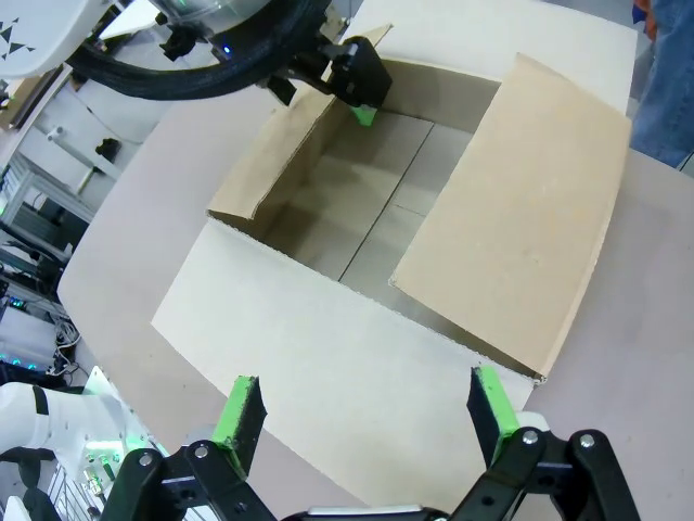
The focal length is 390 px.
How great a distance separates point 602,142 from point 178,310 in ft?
1.365

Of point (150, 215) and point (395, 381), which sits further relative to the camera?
point (150, 215)

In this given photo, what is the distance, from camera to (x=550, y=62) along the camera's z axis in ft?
1.012

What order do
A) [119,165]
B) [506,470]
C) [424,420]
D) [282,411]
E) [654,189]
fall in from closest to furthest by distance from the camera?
[506,470]
[424,420]
[282,411]
[654,189]
[119,165]

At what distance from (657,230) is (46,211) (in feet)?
8.824

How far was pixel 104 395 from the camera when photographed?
24.97 inches

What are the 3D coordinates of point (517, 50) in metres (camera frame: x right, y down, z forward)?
(0.172, -0.224, 0.325)

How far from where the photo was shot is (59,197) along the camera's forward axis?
5.048 ft

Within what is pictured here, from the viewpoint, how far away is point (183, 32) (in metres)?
0.187

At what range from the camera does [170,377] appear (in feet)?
1.500

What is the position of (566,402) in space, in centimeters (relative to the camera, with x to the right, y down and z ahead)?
(19.8, 11.7, 30.3)

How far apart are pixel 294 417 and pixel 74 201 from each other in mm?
1951

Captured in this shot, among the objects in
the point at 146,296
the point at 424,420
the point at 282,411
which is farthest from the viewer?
the point at 146,296

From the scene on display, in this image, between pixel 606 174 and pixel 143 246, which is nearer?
pixel 606 174

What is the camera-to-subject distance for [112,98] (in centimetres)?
274.2

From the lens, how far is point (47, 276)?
172.1 centimetres

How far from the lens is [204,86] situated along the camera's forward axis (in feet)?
0.594

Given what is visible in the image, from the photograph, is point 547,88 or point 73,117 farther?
point 73,117

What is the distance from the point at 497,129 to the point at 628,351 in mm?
237

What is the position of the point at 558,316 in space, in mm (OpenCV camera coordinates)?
(142, 29, 236)

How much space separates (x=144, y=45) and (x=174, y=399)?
3832mm

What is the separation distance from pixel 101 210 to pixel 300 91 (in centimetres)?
51.9

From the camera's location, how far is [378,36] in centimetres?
34.0
